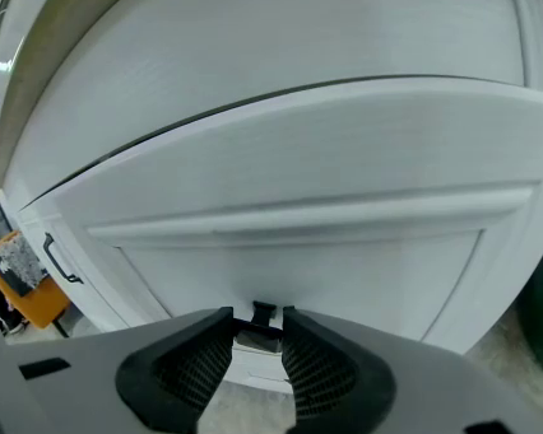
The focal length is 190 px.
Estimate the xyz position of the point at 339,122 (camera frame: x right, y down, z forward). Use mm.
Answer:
(31, -42, 78)

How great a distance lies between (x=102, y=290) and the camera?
0.273 meters

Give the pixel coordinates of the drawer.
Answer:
(289,243)

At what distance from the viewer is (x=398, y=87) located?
2.46 inches

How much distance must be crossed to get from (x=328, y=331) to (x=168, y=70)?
15.0 cm

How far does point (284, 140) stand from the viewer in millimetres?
87

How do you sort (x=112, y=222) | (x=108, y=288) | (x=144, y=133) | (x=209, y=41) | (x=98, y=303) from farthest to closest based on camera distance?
(x=98, y=303)
(x=108, y=288)
(x=112, y=222)
(x=144, y=133)
(x=209, y=41)

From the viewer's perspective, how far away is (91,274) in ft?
0.811

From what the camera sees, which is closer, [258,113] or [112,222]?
[258,113]

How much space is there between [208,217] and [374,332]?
11.3 centimetres

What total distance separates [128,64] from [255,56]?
0.078m

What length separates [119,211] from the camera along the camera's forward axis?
14.0cm

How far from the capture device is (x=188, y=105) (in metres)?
0.084

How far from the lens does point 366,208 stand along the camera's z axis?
3.81 inches

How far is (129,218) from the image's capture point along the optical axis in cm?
14.1

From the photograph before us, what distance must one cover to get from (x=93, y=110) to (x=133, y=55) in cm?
5.6

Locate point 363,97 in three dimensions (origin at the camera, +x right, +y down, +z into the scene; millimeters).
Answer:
(40, -50, 69)

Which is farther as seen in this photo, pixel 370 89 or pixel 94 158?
pixel 94 158
